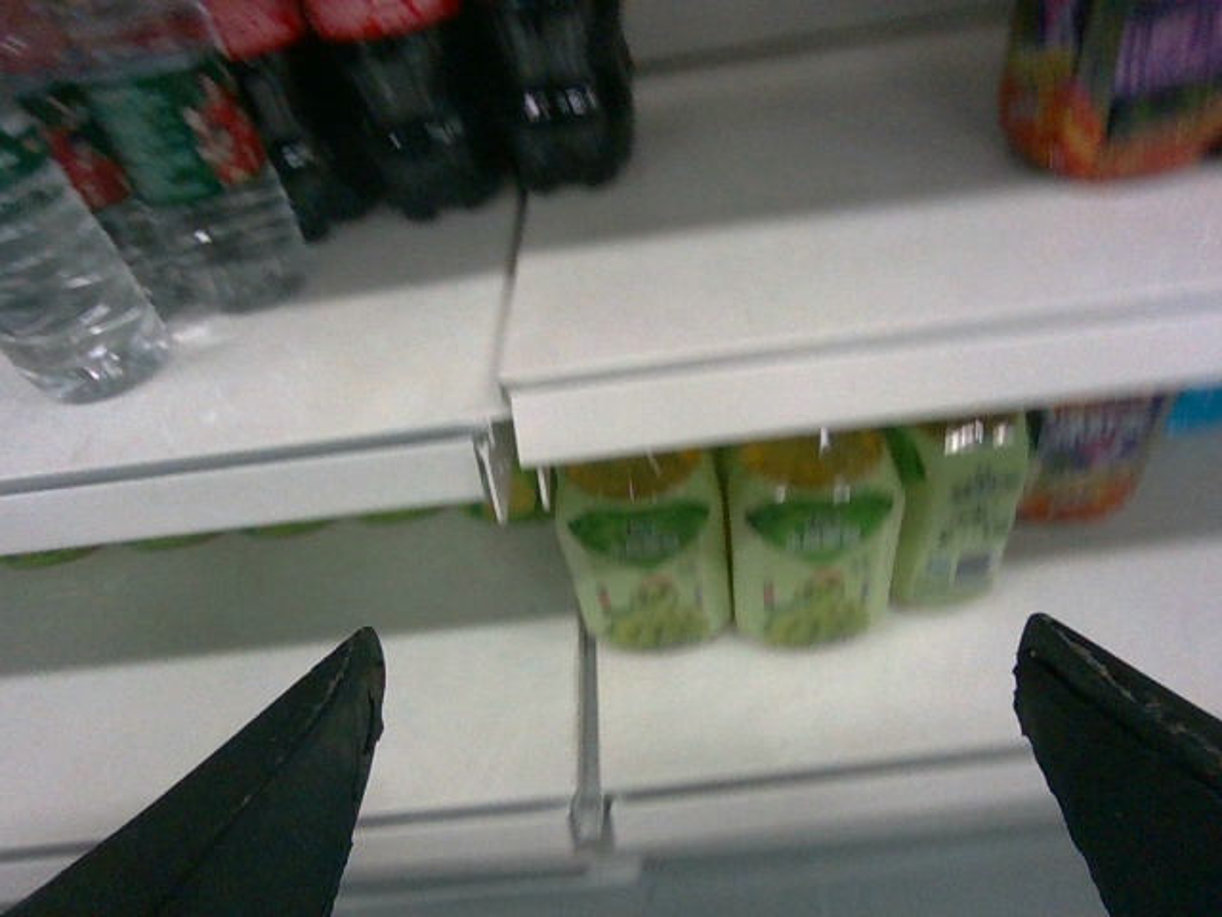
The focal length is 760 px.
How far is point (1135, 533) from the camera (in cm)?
52.1
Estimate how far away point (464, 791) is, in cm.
46.4
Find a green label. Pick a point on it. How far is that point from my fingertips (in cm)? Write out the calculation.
Where the fingertips would meet: pixel (695, 645), depth ≈ 10.1 cm
Green label: pixel (188, 144), depth ≈ 33.6 cm
Ahead = object depth - fingertip depth = 33.6 - 10.1 = 23.5 cm
Right of the fingertips ≈ -20.6 cm
Down from the fingertips ≈ -17.1 cm
Total distance = √(ahead² + right² + down²) = √(23.5² + (-20.6)² + (-17.1)²) = 35.6 cm
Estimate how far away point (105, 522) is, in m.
0.33
